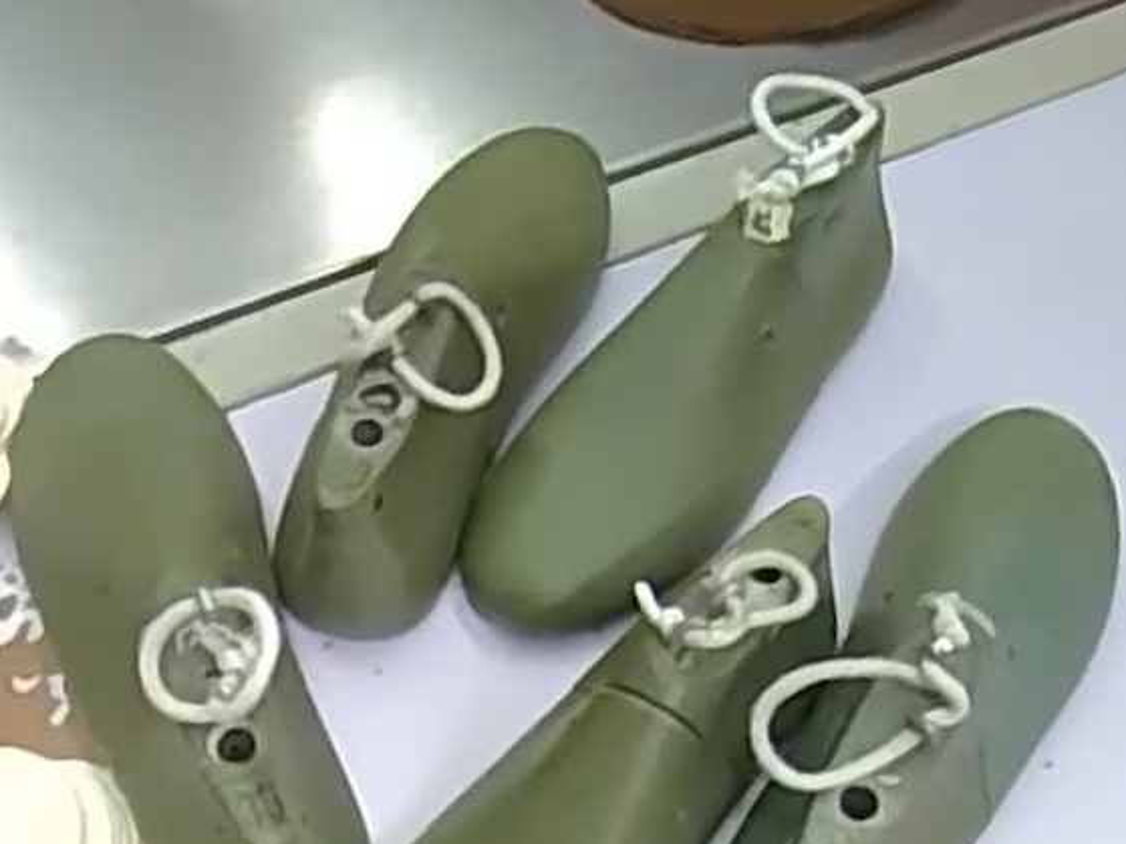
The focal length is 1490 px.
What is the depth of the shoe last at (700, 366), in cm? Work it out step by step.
Edges: (883, 187), (475, 608)
Actual size ≈ 21.1 cm
Size in the image = √((883 − 475)² + (608 − 187)²) = 586 px
Distance = focal length × actual size / size in the image = 1490 × 21.1 / 586 = 53.7 cm
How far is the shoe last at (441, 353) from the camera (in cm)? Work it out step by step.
Edges: (562, 128), (307, 625)
Actual size ≈ 20.5 cm
Size in the image = √((562 − 307)² + (625 − 128)²) = 559 px
Distance = focal length × actual size / size in the image = 1490 × 20.5 / 559 = 54.6 cm
